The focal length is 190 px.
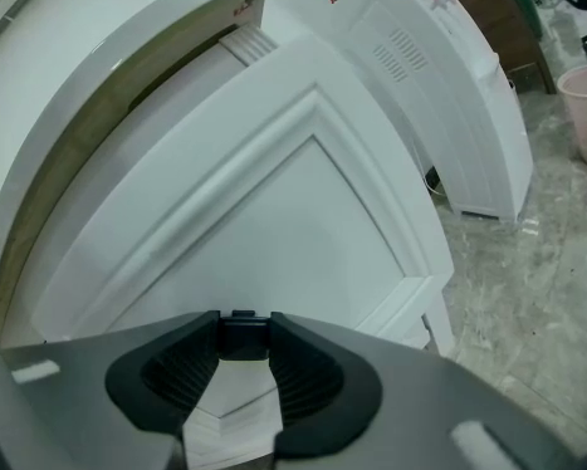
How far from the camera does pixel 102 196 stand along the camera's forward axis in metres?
0.133

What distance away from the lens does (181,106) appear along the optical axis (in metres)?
0.147

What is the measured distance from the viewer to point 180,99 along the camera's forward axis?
14.6cm

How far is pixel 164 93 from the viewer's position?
138mm

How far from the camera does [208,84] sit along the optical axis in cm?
15.2

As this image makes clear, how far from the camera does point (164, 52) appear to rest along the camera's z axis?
102mm

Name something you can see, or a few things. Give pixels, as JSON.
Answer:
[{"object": "small dark handle", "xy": [241, 334]}]

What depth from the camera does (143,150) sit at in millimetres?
142
